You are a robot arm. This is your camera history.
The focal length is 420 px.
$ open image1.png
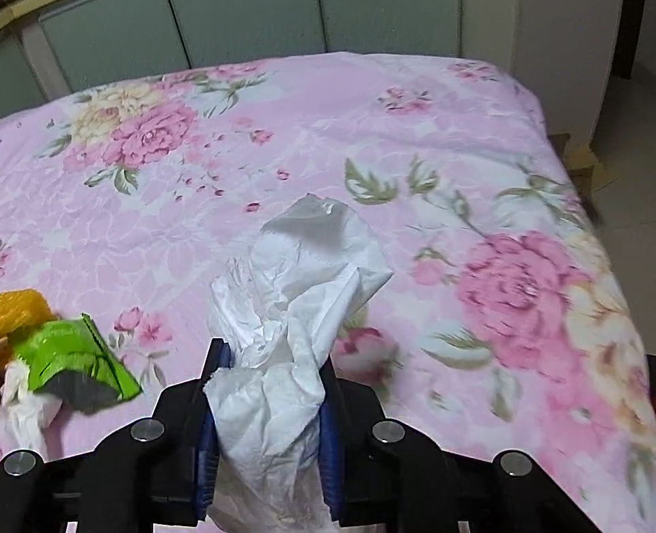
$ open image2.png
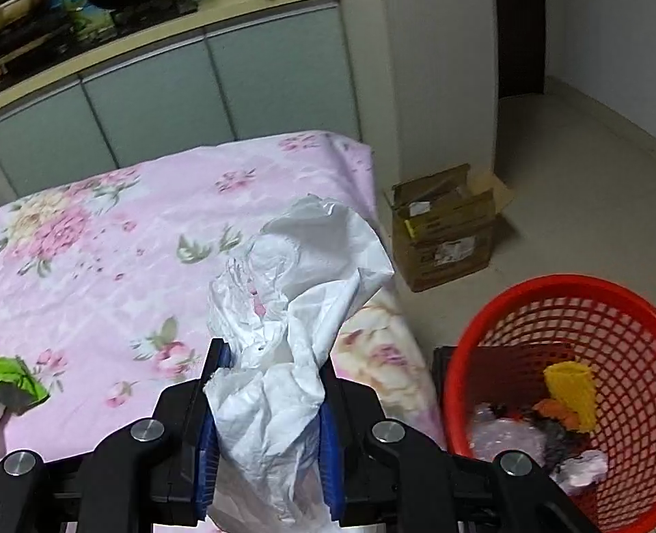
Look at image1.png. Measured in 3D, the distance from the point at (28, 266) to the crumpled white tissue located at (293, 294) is 24 cm.
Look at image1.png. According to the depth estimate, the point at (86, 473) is 6 cm from the camera.
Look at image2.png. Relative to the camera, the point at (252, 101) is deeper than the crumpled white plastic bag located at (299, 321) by 100 cm.
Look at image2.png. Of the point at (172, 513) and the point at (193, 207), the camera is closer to the point at (172, 513).
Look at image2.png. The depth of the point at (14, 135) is 91 cm.
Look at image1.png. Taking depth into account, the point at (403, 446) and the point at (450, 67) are 37 cm apart.
